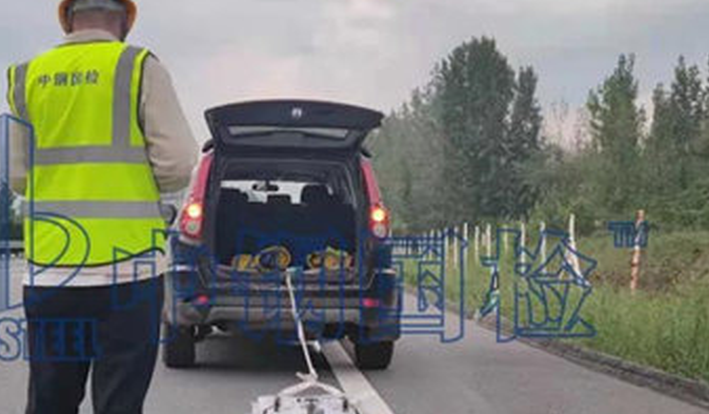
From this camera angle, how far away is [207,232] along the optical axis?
25.4ft

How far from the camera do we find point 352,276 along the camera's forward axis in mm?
7965

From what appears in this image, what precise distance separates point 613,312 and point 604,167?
50.0 meters

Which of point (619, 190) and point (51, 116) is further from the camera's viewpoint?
point (619, 190)

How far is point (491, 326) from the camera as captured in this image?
13.1m

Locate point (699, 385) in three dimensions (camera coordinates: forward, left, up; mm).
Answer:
(7217, -2413, -1257)

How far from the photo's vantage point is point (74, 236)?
3172 millimetres

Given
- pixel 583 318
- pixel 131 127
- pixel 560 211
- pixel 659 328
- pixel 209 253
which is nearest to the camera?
pixel 131 127

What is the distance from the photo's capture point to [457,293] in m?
18.3

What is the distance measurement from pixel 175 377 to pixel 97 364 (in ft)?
15.6

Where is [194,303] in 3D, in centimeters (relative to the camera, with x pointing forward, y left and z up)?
(764, 122, -74)

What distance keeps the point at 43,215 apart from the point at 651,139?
66.0 metres

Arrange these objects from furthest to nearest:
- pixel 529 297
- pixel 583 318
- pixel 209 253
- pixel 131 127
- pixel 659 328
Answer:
pixel 529 297 > pixel 583 318 > pixel 659 328 > pixel 209 253 > pixel 131 127

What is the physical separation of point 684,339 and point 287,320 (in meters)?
3.47

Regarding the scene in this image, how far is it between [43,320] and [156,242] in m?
0.46

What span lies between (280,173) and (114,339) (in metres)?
5.52

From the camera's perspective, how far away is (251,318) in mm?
7788

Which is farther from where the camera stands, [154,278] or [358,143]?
[358,143]

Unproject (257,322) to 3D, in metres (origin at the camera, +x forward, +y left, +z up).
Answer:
(7.81, 0.75, -0.90)

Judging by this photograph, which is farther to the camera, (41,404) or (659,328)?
(659,328)

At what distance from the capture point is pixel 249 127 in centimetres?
749

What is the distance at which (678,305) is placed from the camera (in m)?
11.2

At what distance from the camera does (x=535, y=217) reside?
4843 centimetres
